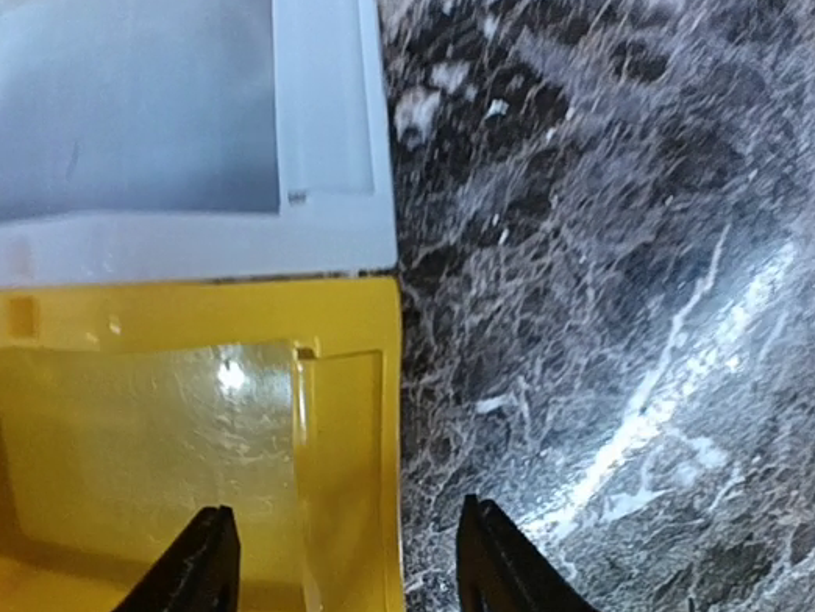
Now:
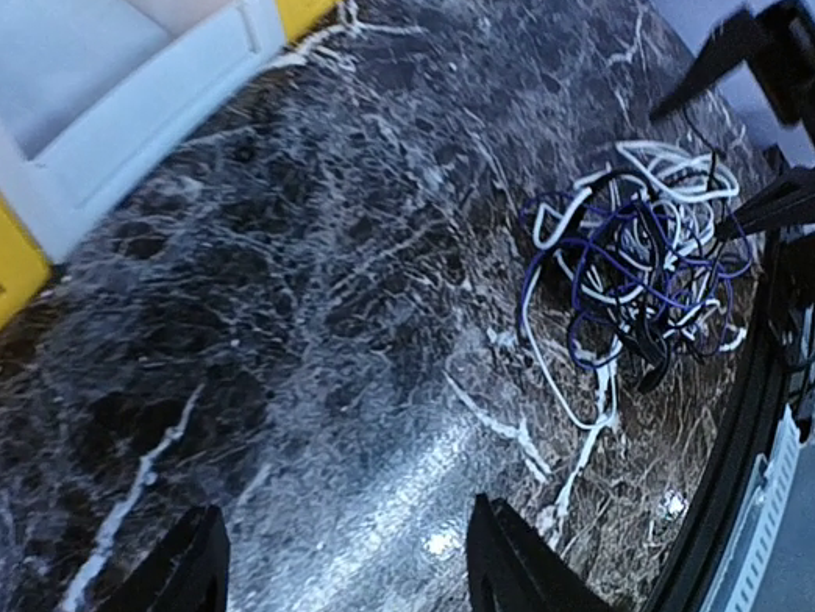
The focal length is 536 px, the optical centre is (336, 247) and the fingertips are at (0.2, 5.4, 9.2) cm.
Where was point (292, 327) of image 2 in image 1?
[799, 153]
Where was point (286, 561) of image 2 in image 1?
[791, 417]
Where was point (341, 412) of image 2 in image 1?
out of view
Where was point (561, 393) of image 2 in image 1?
out of view
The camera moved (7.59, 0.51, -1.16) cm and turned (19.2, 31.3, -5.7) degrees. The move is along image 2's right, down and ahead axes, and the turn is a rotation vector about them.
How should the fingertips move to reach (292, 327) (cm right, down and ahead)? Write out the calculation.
Match in image 1: (799, 153)
Lens distortion: too large to triangulate
Depth: about 19.3 cm
Right of the camera = (x - centre x) * depth / focal length = (292 - 336) * 19.3 / 536 = -1.6 cm
Down from the camera = (y - centre y) * depth / focal length = (327 - 247) * 19.3 / 536 = 2.9 cm
Offset = (right, down, depth) - fingertips = (-1.6, 2.9, 19.3) - (0.2, 5.4, 9.2) = (-1.8, -2.5, 10.1) cm
If I closed now, would that point be between the fingertips? no
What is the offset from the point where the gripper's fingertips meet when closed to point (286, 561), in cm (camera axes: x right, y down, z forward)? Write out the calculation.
Match in image 1: (791, 417)
Lens distortion: too large to triangulate
Depth: about 16.1 cm
Right of the camera: about -1.7 cm
Down from the camera: about 10.7 cm
Offset = (right, down, depth) - fingertips = (-1.7, 10.7, 16.1) - (0.2, 5.4, 9.2) = (-1.9, 5.3, 6.9) cm
If I closed now, would that point be between the fingertips? no
